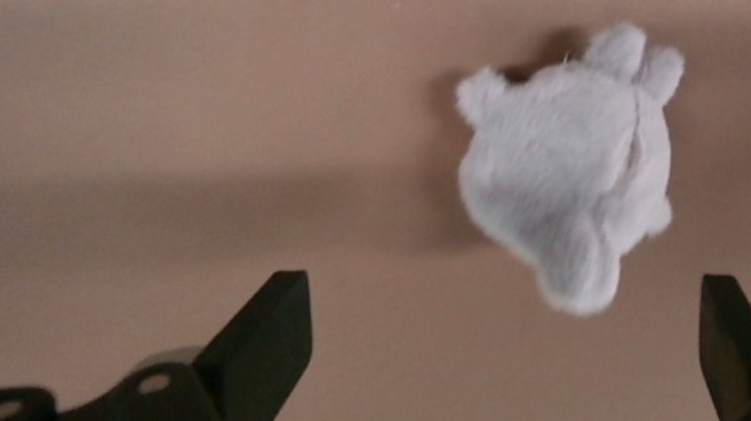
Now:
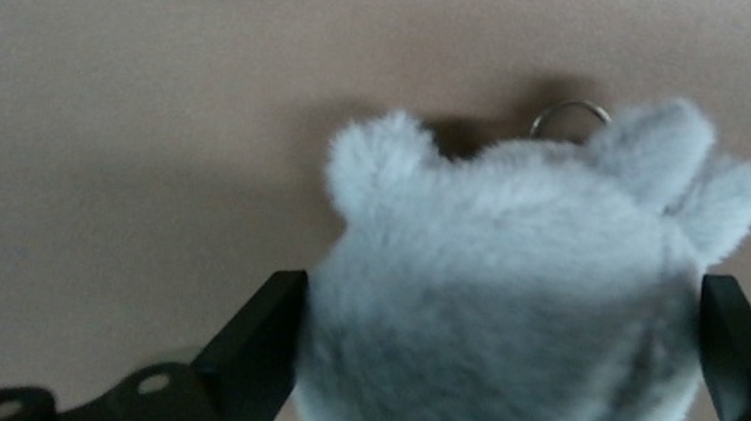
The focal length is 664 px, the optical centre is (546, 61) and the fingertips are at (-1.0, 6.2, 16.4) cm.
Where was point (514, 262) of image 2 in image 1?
[564, 117]
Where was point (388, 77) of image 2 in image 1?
[478, 48]
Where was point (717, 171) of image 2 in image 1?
[654, 55]
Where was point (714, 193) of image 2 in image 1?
[655, 67]
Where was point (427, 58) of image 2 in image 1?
[498, 33]
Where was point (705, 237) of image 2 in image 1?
[656, 91]
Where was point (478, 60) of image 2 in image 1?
[521, 30]
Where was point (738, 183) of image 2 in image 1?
[666, 59]
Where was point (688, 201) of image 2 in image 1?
[642, 74]
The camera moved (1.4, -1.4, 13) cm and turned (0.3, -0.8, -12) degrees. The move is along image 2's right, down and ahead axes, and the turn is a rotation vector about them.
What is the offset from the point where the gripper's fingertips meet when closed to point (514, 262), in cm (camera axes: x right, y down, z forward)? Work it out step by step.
Match in image 1: (564, 117)
Lens distortion: small
With the camera's turn undone = (564, 117) rotated by (-0.3, 0.8, 12) degrees = (561, 124)
Shift in y = 124 − 262 = -138 px
Pixels from centre = 124 − 61 = 63 px
Depth = (focal length × move down − pixels from centre × move ahead) ÷ shift = (664 × (-1.4) − 63 × 13) ÷ (-138) = (-929.6 − 819) ÷ (-138) = -1748.6 ÷ (-138) = 12.7 cm
Right of the camera = (x − centre x) × depth ÷ focal length = (514 − 546) × 12.7 ÷ 664 = -0.6 cm
Down from the camera = (y − centre y) × depth ÷ focal length = (262 − 61) × 12.7 ÷ 664 = 3.8 cm
From the fingertips = (right, down, depth) − fingertips = (-0.6, 3.8, 12.7) − (-1.0, 6.2, 16.4) = (0.4, -2.4, -3.7) cm
Would closing now pinch that exact spot? no
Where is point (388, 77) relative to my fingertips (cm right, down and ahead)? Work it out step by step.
Match in image 1: (478, 48)
Lens distortion: small
With the camera's turn undone = (478, 48) rotated by (-0.3, 0.8, 12) degrees = (491, 39)
Shift in x = 491 − 388 = 103 px
Pixels from centre = 491 − 546 = -55 px
Depth = (focal length × move right − pixels from centre × move ahead) ÷ shift = (664 × 1.4 − (-55) × 13) ÷ 103 = (929.6 − (-715)) ÷ 103 = 1644.6 ÷ 103 = 16.0 cm
Right of the camera = (x − centre x) × depth ÷ focal length = (388 − 546) × 16.0 ÷ 664 = -3.8 cm
Down from the camera = (y − centre y) × depth ÷ focal length = (77 − 61) × 16.0 ÷ 664 = 0.4 cm
From the fingertips = (right, down, depth) − fingertips = (-3.8, 0.4, 16.0) − (-1.0, 6.2, 16.4) = (-2.8, -5.8, -0.4) cm
Would closing now pinch that exact spot? no
